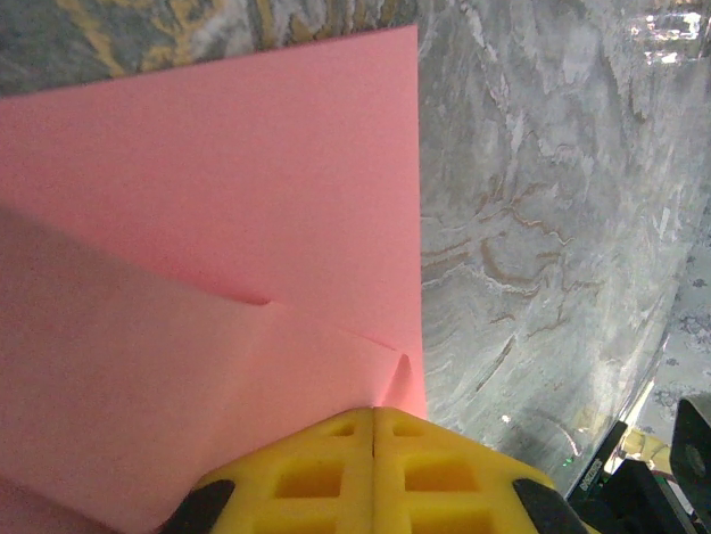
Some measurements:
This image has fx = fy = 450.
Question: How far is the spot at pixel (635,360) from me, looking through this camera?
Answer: about 403 mm

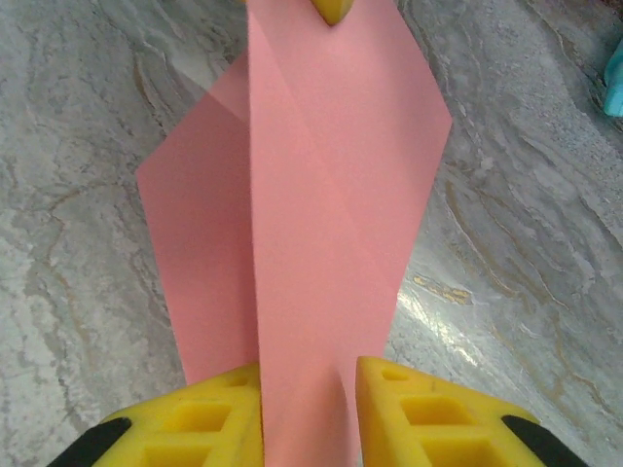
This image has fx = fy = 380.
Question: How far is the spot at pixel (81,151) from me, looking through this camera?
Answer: about 124 mm

